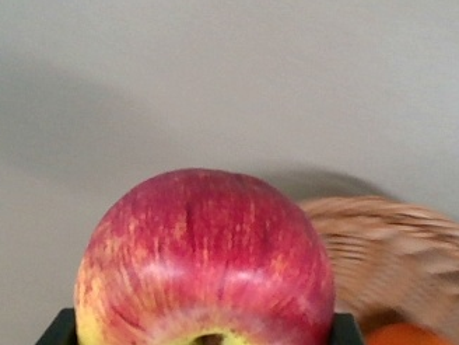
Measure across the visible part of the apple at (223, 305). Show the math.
Real size ≈ 6.5 cm
Edges: (74, 305), (333, 305)
Size in the image = 333 - 74 = 259 px
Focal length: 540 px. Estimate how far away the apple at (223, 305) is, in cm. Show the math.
Distance = focal length × real size / size in the image = 540 × 6.5 / 259 = 13.6 cm
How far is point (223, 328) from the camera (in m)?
0.13
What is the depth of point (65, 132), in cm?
38.4
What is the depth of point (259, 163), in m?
0.38
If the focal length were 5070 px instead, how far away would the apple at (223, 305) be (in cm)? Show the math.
Distance = focal length × real size / size in the image = 5070 × 6.5 / 259 = 127.2 cm
